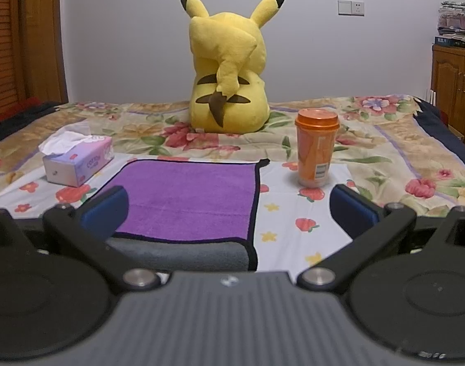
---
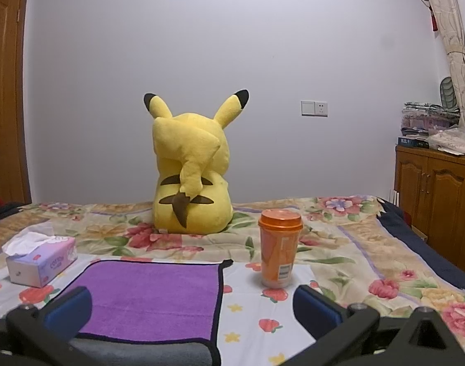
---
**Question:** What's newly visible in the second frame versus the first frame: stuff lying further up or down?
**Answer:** up

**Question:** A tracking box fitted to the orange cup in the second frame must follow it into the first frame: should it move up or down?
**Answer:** up

